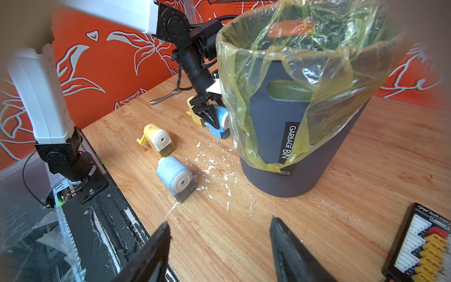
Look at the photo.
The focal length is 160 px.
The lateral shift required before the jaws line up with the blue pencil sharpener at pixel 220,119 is 0.3 cm left.
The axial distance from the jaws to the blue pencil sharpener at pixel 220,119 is 34.0 cm.
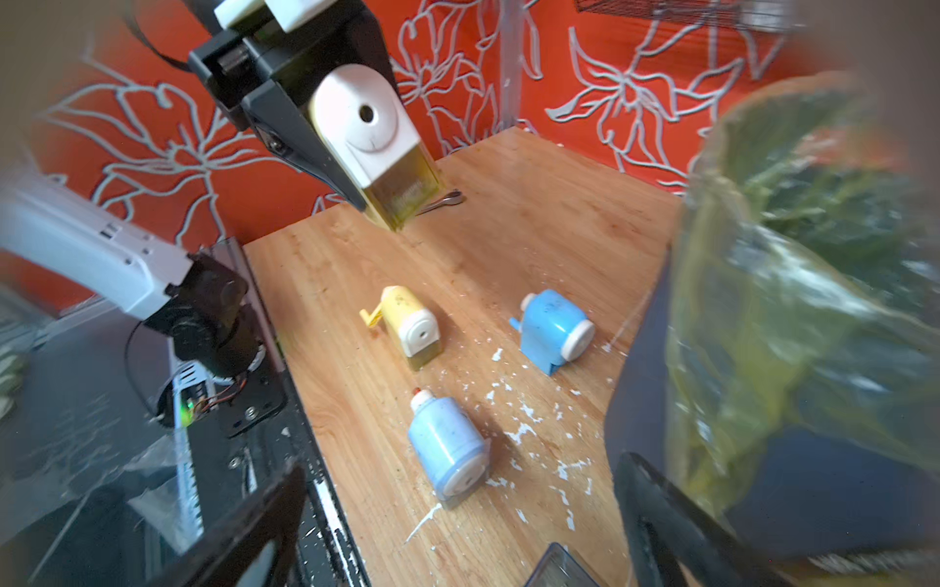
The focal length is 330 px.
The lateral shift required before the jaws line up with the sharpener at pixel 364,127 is 5.2 cm left.
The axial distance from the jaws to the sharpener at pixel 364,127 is 12.9 cm.
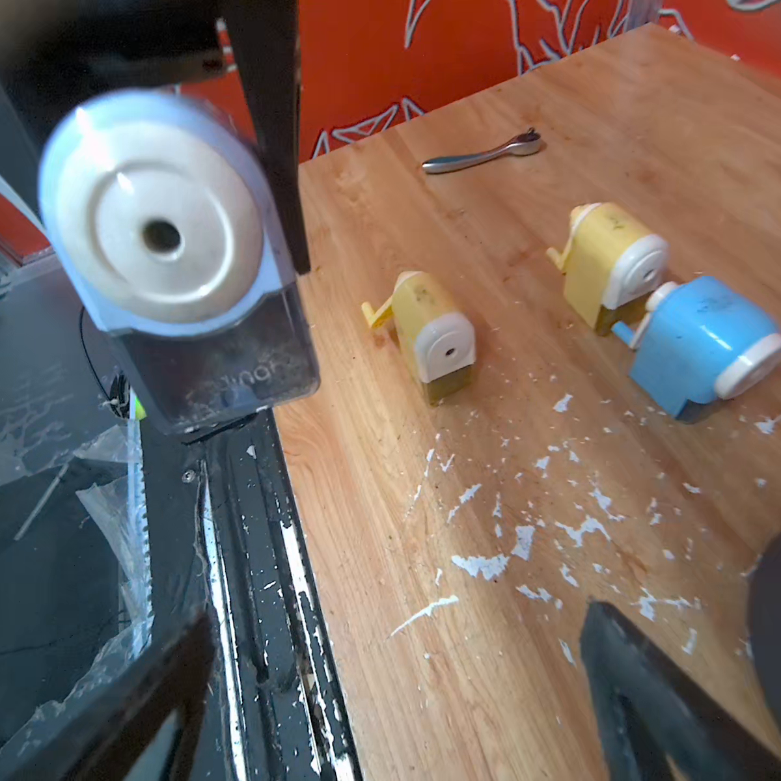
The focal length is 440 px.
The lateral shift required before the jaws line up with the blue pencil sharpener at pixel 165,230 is 5.7 cm left.
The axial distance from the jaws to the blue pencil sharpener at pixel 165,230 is 4.6 cm.
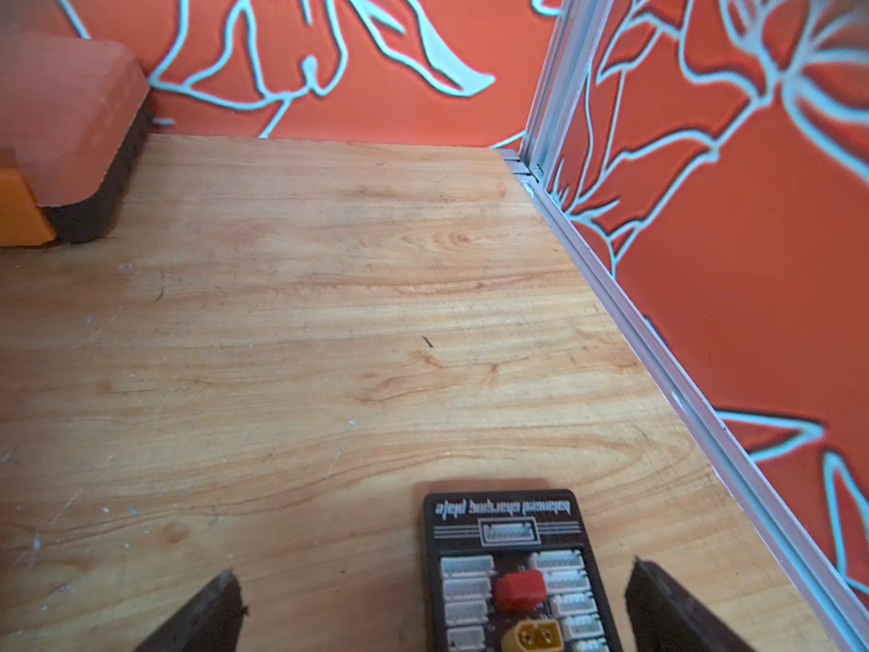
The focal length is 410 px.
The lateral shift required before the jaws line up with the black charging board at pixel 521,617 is 3.0 cm right.
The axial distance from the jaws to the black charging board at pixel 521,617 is 3.0 cm.
